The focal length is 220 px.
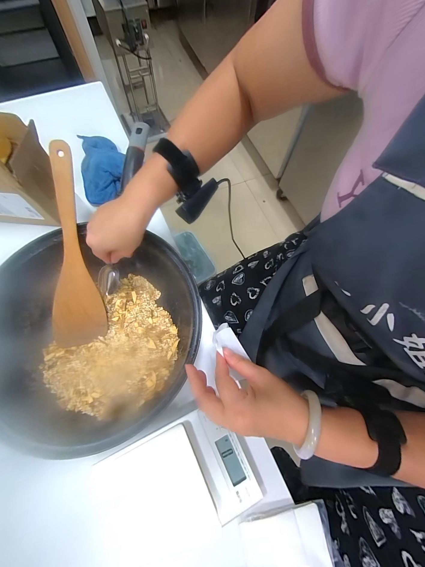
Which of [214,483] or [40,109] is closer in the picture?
[214,483]

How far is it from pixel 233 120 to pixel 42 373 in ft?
1.541

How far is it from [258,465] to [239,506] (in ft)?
0.194

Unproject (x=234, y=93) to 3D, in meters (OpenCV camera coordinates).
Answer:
(0.027, -0.228, 0.270)

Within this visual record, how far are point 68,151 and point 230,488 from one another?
1.863 feet

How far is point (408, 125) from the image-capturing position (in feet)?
0.371

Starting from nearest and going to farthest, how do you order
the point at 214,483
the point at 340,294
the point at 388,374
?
1. the point at 340,294
2. the point at 388,374
3. the point at 214,483

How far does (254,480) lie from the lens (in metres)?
0.333

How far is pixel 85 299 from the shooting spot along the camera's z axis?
0.381 m

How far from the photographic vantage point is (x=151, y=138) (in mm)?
1670

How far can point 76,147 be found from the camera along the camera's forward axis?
750mm

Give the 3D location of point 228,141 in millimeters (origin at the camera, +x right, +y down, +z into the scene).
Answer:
(21, -191, 302)

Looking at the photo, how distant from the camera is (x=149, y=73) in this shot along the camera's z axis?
4.691ft

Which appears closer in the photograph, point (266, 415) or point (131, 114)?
point (266, 415)

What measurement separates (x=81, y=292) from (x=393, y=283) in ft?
1.383

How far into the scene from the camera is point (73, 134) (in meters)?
0.723

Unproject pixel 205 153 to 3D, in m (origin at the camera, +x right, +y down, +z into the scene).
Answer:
(-0.010, -0.173, 0.300)

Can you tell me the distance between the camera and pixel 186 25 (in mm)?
1945

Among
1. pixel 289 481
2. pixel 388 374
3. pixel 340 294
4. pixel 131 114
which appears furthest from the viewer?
pixel 131 114

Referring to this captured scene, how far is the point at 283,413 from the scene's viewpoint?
0.730ft

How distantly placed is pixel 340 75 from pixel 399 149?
0.333ft

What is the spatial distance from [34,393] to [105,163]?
0.454 meters
